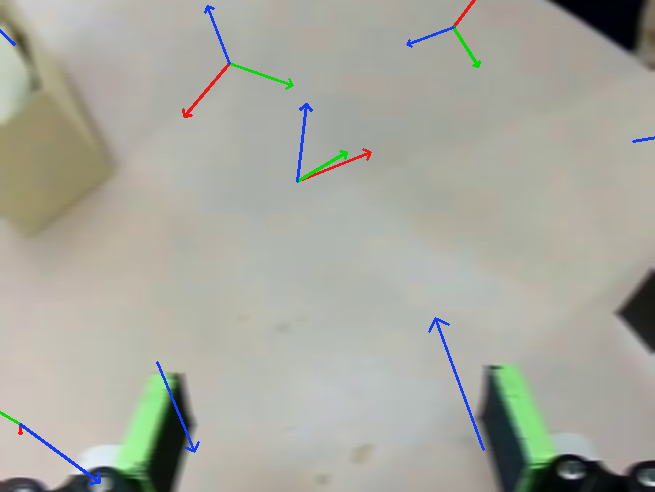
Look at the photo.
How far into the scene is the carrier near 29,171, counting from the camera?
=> ~310 millimetres
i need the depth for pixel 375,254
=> ~294 millimetres
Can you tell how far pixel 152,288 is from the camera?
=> ~310 millimetres
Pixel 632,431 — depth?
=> ~225 millimetres
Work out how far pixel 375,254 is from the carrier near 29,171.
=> ~229 millimetres
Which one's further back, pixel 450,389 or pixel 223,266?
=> Pixel 223,266
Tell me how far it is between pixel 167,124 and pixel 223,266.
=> ~130 millimetres
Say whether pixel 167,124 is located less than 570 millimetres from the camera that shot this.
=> Yes
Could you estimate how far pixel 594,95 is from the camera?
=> ~317 millimetres
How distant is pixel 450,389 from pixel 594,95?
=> ~217 millimetres
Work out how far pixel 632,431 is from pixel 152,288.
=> ~281 millimetres
